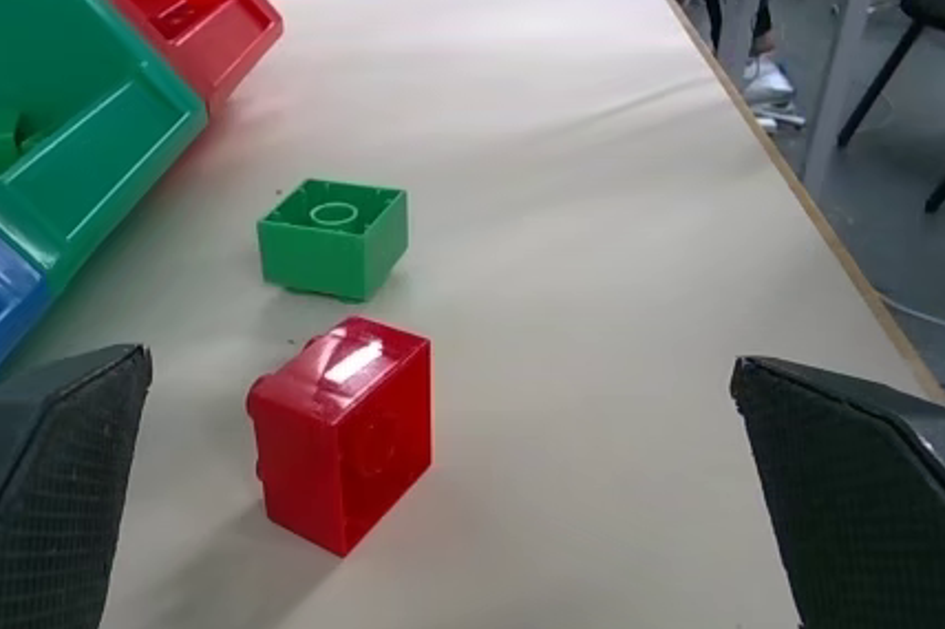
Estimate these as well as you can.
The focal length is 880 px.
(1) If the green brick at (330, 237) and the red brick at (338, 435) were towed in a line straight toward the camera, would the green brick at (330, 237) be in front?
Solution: no
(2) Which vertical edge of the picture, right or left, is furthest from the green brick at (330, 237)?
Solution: right
